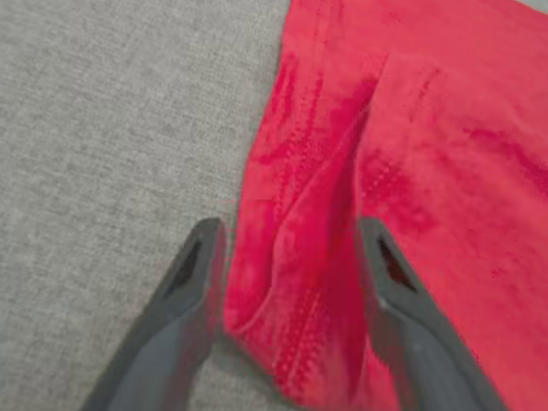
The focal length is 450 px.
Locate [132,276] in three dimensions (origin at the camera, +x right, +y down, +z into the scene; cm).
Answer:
(-3.3, 1.7, 10.9)

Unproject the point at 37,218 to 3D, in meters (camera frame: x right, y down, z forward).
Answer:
(-0.056, 0.003, 0.111)

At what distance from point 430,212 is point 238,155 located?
5.9cm

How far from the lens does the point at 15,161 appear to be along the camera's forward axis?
0.380ft

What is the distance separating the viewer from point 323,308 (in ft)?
0.38

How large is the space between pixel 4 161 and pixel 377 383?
0.350 ft

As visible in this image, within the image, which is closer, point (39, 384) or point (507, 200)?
point (39, 384)

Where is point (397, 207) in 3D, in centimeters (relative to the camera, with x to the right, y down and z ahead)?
(3.6, 0.1, 13.0)

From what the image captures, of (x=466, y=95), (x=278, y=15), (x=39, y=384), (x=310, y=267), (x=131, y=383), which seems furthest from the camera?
(x=278, y=15)

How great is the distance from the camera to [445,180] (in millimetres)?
135

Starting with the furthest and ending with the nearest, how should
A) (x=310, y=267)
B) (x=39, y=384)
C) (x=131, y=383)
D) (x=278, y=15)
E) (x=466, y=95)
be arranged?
(x=278, y=15) → (x=466, y=95) → (x=310, y=267) → (x=39, y=384) → (x=131, y=383)

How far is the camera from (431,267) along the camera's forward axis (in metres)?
0.13

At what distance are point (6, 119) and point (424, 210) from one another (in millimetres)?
118

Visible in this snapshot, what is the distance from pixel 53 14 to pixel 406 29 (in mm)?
131

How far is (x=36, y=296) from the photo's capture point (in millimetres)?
104

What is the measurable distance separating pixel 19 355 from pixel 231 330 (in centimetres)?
4.4

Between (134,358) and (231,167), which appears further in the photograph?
(231,167)

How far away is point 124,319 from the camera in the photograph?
10.5cm

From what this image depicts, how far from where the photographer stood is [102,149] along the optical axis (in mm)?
123

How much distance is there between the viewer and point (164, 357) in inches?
2.88

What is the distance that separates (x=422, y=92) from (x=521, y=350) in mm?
81

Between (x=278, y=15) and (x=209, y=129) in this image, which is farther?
(x=278, y=15)

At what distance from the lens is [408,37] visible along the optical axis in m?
0.18
